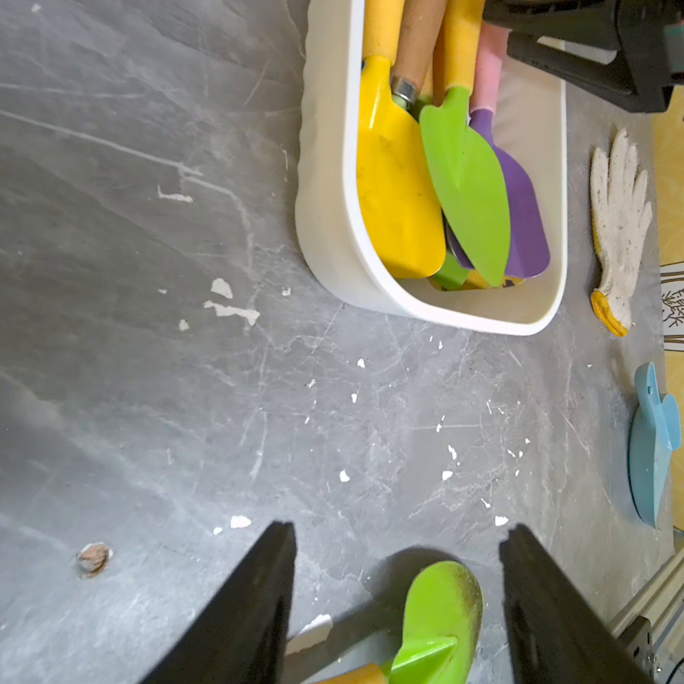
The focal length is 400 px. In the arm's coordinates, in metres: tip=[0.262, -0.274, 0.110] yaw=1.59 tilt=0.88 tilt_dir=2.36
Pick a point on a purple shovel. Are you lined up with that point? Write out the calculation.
Purple shovel: pixel (529, 243)
Where the gripper would land if it went straight down: (229, 463)
Offset right in the image ≈ 0.153 m
Offset up in the image ≈ 0.105 m
Image right, in the arm's axes = (cos(yaw), sin(yaw)) = (cos(1.59), sin(1.59)) = (-0.019, 1.000)
Image up, in the arm's axes = (-sin(yaw), cos(yaw)) = (-1.000, -0.019)
Move = offset right · image right + offset up · image up = 0.153 · (-0.019, 1.000) + 0.105 · (-1.000, -0.019) = (-0.108, 0.151) m
New position = tip + move = (0.262, -0.274) + (-0.108, 0.151) = (0.154, -0.123) m
Distance to move = √((-0.108)² + 0.151²) = 0.186 m
Lined up (within 0.02 m)? 0.186 ≥ 0.02, so no
